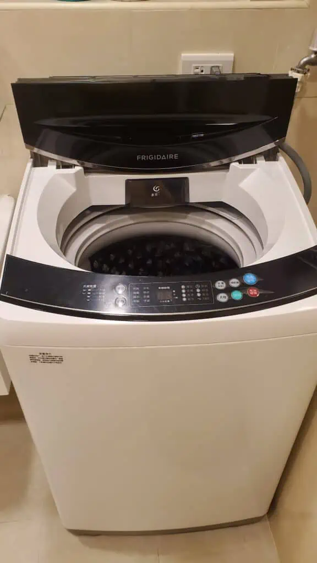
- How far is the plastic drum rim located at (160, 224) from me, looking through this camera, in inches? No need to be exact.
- 57 inches
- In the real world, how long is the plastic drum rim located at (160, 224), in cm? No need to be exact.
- 38 centimetres
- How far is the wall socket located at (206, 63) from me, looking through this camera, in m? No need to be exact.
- 1.44 metres
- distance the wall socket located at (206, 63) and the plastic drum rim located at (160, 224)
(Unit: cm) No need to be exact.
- 34 centimetres
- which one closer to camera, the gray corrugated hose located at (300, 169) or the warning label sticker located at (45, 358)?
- The warning label sticker
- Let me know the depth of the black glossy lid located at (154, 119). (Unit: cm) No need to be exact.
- 131 centimetres
